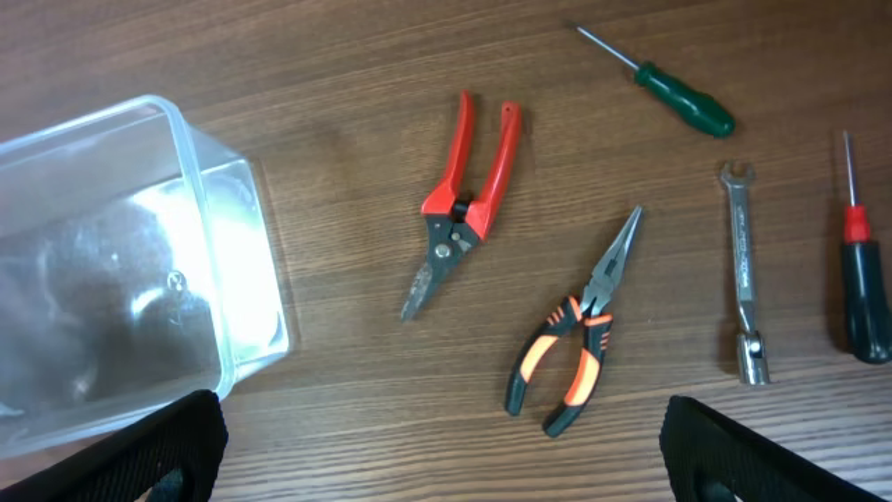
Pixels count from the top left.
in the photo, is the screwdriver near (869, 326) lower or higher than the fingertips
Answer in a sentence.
In the photo, the screwdriver near (869, 326) appears higher than the fingertips.
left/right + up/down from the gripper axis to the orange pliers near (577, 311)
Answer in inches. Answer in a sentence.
To line the gripper up with the orange pliers near (577, 311) in its own frame, it should move 3.5 in to the right and 3.6 in down.
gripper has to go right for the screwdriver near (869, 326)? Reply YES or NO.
YES
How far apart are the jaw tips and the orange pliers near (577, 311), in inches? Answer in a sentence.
The separation between the fingertips and the orange pliers near (577, 311) measures 8.9 in.
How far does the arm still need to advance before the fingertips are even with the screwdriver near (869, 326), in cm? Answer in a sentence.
Depth-wise, along the approach, the screwdriver near (869, 326) lies in front of the fingers by 16.6 cm.
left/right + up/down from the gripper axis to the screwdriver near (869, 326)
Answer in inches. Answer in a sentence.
To center the screwdriver near (869, 326) on the tool axis, the gripper moves 10.5 in to the right and 3.5 in down.
